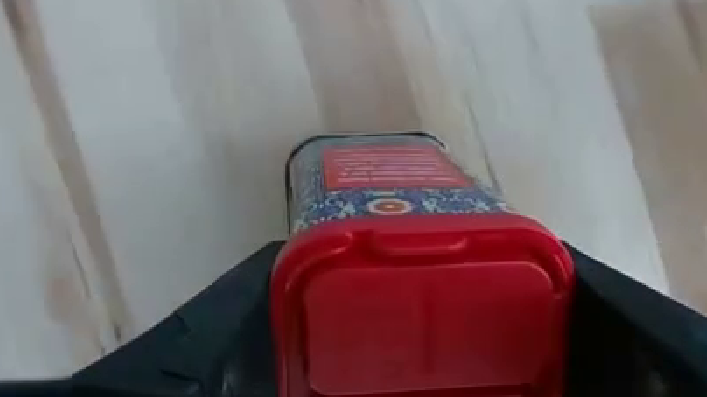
Give me the fingertip distance to the boxy red-lidded spice tin at [419, 324]. No need to be exact. Approximately 3 cm
